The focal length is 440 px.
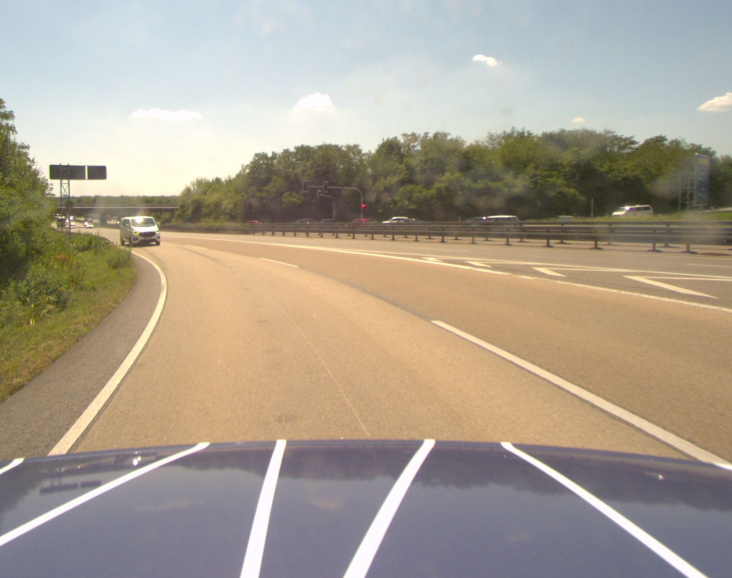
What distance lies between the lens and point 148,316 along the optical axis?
7.75m

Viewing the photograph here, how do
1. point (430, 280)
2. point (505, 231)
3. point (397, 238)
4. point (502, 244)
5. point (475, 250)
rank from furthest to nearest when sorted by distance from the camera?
1. point (397, 238)
2. point (505, 231)
3. point (502, 244)
4. point (475, 250)
5. point (430, 280)

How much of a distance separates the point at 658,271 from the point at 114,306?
13220 mm

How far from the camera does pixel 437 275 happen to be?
1160 cm

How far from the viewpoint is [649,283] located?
10455 millimetres

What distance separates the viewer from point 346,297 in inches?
343

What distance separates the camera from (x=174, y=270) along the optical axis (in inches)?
573

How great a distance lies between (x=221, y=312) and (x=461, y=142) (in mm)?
77299

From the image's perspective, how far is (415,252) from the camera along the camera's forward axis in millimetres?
18729

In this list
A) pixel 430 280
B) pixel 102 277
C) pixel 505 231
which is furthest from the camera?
pixel 505 231

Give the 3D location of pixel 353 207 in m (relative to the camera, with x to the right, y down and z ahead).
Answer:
(-2.78, -14.85, 79.28)

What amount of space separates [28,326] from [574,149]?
83296 mm

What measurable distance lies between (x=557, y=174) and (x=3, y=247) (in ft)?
268

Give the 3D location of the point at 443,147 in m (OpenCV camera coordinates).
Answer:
(13.26, -25.63, 79.77)

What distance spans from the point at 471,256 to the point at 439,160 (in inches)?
2543

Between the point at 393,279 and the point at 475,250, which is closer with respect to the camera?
the point at 393,279

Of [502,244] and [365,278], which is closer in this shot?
[365,278]

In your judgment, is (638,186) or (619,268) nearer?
(619,268)

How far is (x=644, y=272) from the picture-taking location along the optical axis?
1258 cm

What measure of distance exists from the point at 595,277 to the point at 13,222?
49.4ft

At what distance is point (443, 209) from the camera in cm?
7585

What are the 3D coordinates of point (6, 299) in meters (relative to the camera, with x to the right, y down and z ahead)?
(-8.08, 0.33, 8.66)

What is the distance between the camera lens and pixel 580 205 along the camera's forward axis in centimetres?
7913
